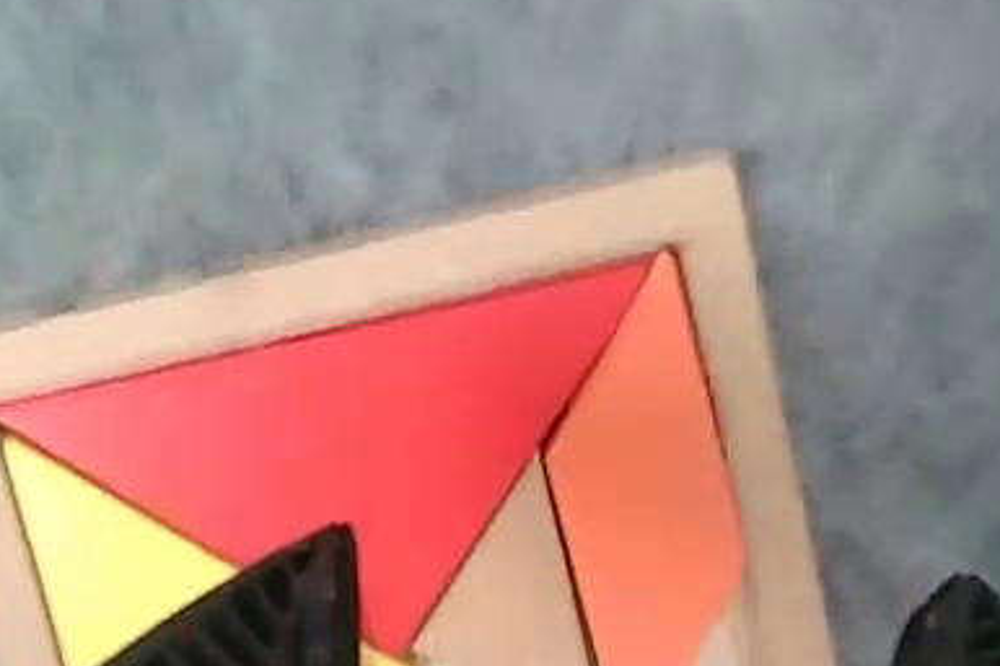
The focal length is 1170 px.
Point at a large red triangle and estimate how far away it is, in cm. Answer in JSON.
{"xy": [361, 431], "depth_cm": 16.7}
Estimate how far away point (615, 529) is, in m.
0.17
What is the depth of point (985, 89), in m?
0.17
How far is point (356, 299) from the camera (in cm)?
16.6
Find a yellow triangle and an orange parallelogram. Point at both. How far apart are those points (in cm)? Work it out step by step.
Yellow triangle: at (115, 561), depth: about 16.8 cm
Orange parallelogram: at (646, 506), depth: about 17.1 cm
Difference across the image: about 7.7 cm
Depth difference = 17.1 - 16.8 = 0.3 cm
Total distance = sqrt(difference across the image^2 + depth difference^2) = sqrt(7.7^2 + 0.3^2) = 7.7 cm
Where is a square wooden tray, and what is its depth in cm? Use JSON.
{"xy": [361, 265], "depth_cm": 16.5}
